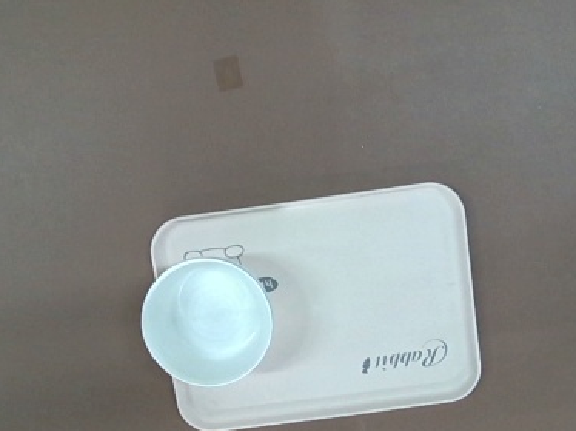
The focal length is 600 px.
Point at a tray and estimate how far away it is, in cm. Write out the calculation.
Position in the image: (365, 277)
Edge pixels: (303, 200), (331, 415)
Size in the image = sqrt((331 - 303)^2 + (415 - 200)^2) = 217 px
Physical size ≈ 21.8 cm
Depth = focal length * physical size / size in the image = 600 * 21.8 / 217 = 60.3 cm
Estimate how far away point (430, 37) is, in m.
0.557
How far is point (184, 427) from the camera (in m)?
0.612
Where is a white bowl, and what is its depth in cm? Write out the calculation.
Position in the image: (207, 324)
Edge pixels: (142, 322), (271, 322)
Size in the image = 271 - 142 = 129 px
Physical size ≈ 11.9 cm
Depth = focal length * physical size / size in the image = 600 * 11.9 / 129 = 55.3 cm
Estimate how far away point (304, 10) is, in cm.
55.7
